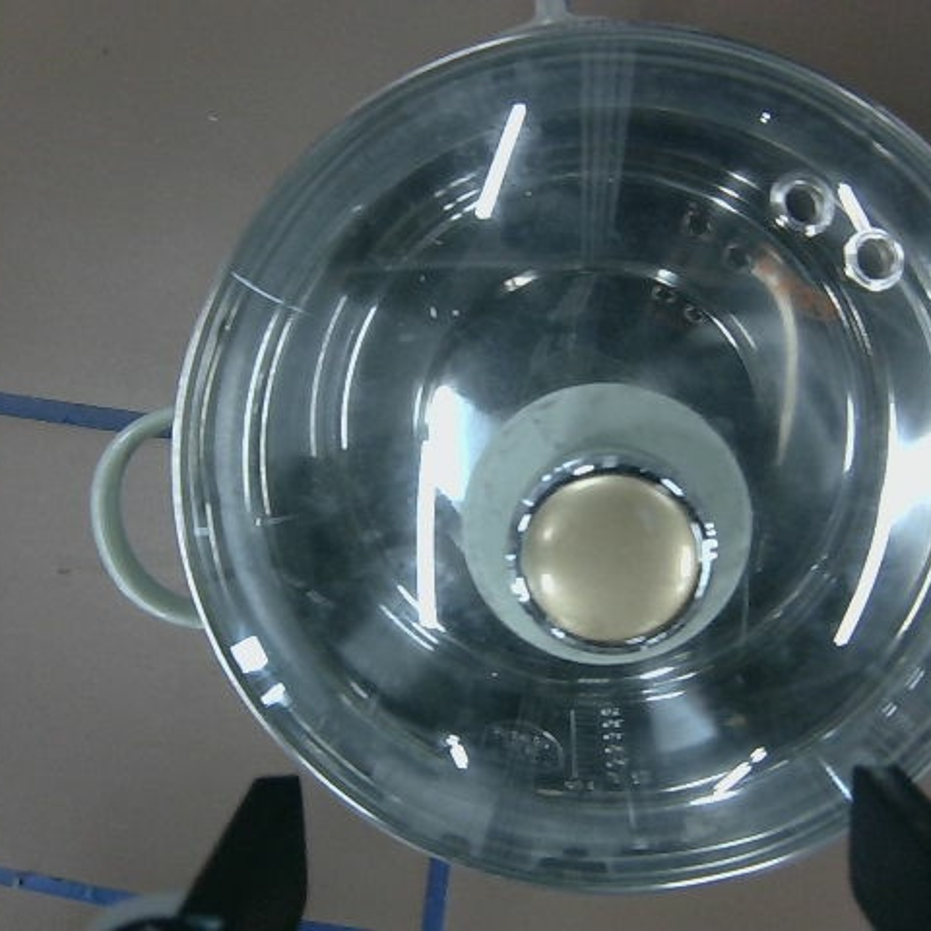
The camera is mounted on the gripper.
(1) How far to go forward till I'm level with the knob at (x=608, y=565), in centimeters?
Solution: About 3.5 centimeters, forward only.
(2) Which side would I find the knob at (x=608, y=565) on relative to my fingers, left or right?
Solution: Right, as far as I can tell.
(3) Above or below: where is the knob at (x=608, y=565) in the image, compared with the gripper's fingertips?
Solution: The knob at (x=608, y=565) appears above the gripper's fingertips in the image.
